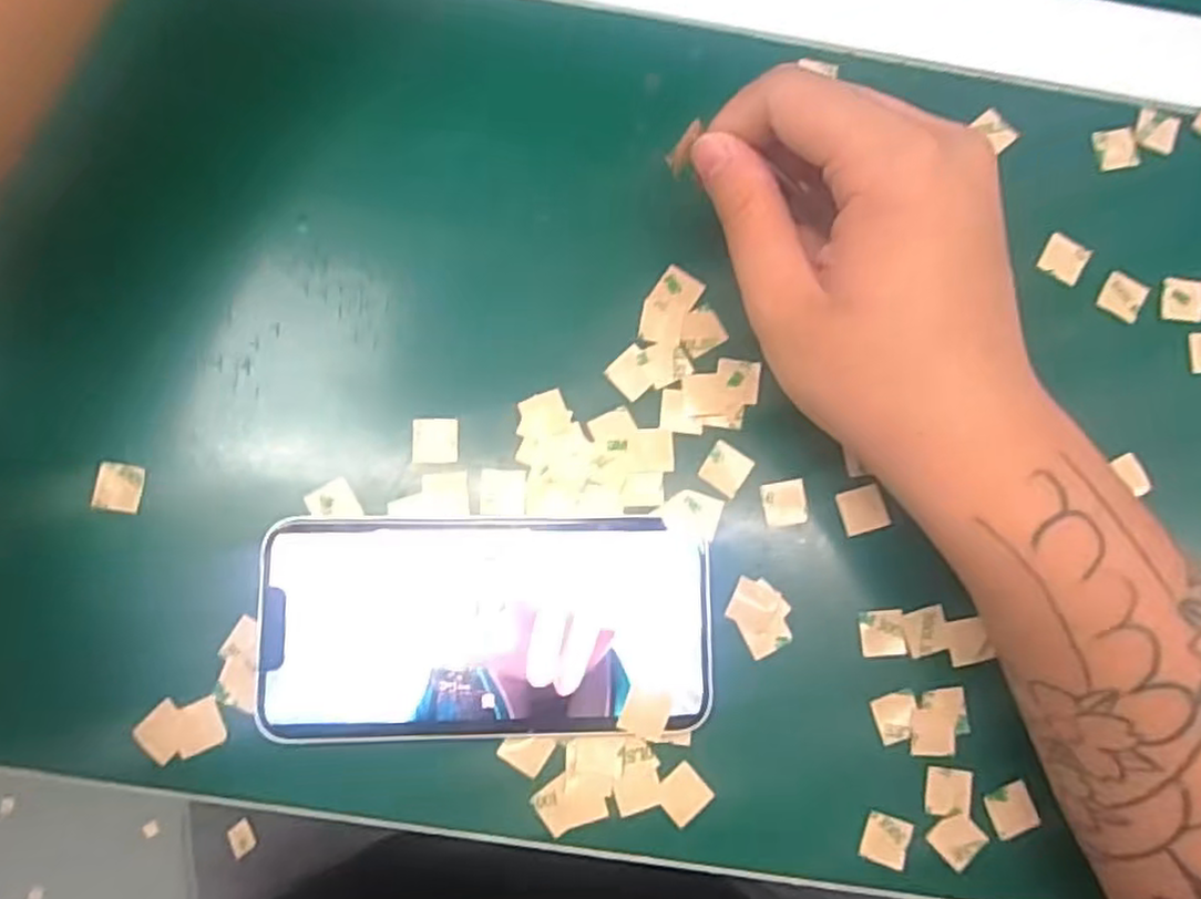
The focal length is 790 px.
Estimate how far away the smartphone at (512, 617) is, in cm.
25.9
